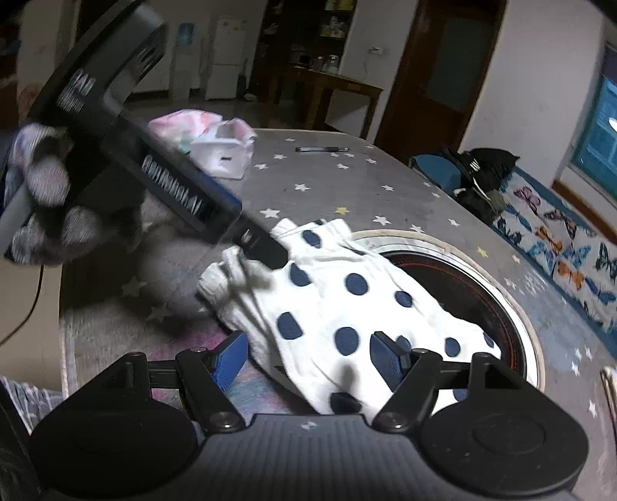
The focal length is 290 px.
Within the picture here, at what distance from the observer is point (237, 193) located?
0.375m

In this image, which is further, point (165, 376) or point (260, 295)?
point (260, 295)

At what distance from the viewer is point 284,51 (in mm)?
3367

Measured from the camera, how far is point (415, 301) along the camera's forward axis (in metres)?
0.246

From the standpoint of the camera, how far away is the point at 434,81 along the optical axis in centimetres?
206.4

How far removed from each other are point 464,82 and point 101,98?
8.915ft

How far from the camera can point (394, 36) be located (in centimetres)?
199.2

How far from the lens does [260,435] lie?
52 millimetres

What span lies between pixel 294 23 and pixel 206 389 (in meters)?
4.658

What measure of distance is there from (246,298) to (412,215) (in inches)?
13.81

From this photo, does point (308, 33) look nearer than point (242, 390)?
No

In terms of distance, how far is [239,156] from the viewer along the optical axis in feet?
1.240

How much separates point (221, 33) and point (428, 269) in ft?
15.060

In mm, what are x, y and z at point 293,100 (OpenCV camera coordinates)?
(-231, -2539, 3827)

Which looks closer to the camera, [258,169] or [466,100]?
[258,169]

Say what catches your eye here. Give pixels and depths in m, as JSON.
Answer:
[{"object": "garment", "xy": [328, 305], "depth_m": 0.203}]

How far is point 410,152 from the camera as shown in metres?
2.465

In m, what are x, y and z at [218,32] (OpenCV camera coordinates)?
(-1.315, -3.428, 2.982)
